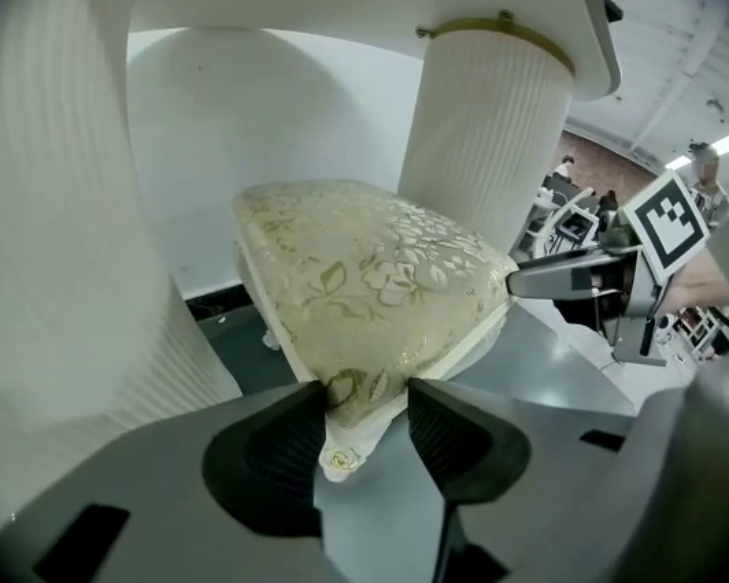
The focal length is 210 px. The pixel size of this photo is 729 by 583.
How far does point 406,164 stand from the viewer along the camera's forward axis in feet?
1.173

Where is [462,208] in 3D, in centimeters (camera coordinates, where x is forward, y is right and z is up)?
(30.9, 16.4, 13.8)

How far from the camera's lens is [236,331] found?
1.821 feet

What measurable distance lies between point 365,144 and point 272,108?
0.929 feet

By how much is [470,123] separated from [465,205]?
12.9 centimetres

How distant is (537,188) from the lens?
28.9 centimetres

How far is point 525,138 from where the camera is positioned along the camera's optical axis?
214 millimetres

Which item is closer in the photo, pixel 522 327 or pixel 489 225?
pixel 489 225

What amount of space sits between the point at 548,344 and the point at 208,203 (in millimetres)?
1234

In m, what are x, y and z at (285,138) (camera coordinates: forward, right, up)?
(0.417, -0.196, 0.375)

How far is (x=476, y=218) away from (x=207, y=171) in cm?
57.3

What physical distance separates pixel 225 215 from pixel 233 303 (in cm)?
28.4

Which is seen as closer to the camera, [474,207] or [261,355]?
[474,207]

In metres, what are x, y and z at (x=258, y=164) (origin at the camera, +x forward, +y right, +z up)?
(0.420, -0.260, 0.307)

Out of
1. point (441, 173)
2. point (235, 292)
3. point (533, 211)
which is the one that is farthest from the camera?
point (533, 211)

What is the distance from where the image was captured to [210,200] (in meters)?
0.404

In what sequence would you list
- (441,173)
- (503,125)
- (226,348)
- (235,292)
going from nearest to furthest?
(503,125) → (441,173) → (226,348) → (235,292)

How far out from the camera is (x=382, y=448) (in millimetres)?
400

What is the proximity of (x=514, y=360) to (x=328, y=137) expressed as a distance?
0.897 meters

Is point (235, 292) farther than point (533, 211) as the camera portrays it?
No

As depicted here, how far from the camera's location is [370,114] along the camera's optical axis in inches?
18.93

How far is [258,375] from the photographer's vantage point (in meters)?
0.466

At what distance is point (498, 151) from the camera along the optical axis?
0.776ft
